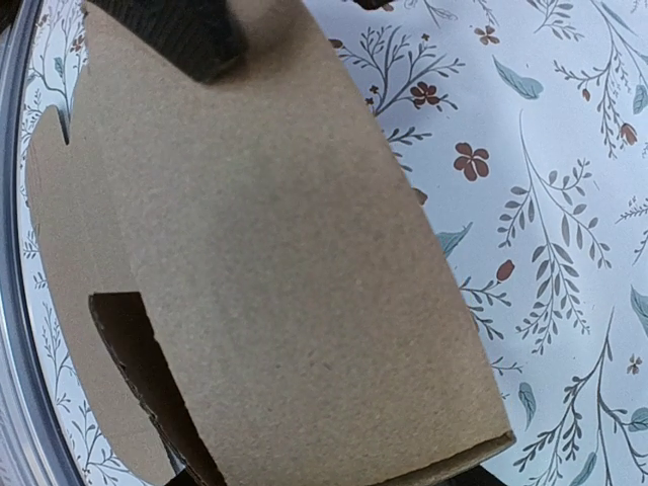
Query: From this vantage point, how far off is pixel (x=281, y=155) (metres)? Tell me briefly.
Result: The z-distance from the camera to pixel (x=281, y=155) is 0.052 metres.
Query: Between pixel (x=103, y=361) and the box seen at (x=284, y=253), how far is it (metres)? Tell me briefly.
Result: The 3D distance between the box seen at (x=284, y=253) and pixel (x=103, y=361) comes to 0.175 metres.
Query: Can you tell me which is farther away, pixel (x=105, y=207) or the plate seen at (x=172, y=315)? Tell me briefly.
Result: I don't see a plate.
